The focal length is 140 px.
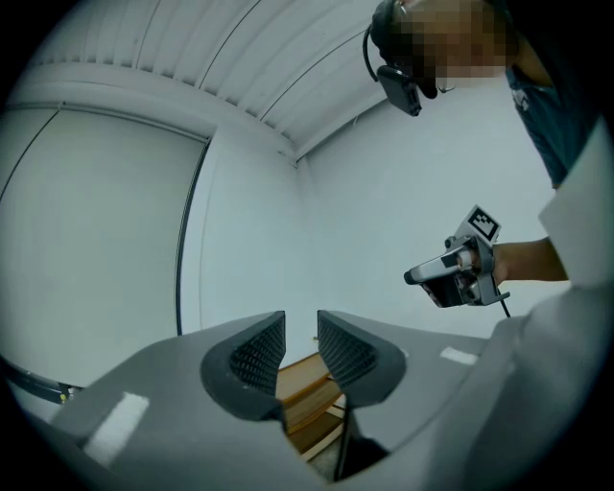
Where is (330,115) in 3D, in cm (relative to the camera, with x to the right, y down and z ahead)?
(25.9, -139.8, 124.5)

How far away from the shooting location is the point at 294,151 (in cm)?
160.1

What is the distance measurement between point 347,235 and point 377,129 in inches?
35.79

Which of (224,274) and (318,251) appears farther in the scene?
(318,251)

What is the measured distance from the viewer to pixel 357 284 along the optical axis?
0.981 metres

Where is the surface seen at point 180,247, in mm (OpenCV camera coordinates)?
(-806, 19, 761)

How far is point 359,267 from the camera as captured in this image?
98.2 centimetres

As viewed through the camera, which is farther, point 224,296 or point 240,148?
point 240,148

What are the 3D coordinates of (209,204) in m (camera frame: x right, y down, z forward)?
(-0.697, -0.290, 0.913)

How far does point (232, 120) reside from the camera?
3.912 feet

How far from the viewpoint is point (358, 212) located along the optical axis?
101.9 centimetres

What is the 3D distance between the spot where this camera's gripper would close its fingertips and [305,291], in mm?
1193

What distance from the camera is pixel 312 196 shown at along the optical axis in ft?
4.434

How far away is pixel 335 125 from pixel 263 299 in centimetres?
167.8

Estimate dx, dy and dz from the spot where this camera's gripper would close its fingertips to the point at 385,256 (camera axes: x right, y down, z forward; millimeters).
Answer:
(501, 22, 760)

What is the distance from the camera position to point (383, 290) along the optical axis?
0.858 m

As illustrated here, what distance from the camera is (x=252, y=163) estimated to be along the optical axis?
1242 millimetres

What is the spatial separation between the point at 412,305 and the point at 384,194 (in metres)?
0.742

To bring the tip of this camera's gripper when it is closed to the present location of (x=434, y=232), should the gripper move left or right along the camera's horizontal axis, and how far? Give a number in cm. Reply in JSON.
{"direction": "right", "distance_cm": 73.0}

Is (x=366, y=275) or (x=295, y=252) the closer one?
(x=366, y=275)

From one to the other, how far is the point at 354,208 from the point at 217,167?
1.152m

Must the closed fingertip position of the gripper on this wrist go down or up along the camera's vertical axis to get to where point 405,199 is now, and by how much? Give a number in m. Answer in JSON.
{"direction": "up", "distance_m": 0.340}

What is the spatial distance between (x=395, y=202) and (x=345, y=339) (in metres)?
1.001

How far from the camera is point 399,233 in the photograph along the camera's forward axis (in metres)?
0.817

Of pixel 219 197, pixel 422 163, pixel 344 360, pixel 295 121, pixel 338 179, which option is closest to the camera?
pixel 344 360

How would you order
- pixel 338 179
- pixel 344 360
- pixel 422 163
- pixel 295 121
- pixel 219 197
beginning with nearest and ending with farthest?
1. pixel 344 360
2. pixel 422 163
3. pixel 219 197
4. pixel 338 179
5. pixel 295 121

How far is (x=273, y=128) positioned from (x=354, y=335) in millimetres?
2149
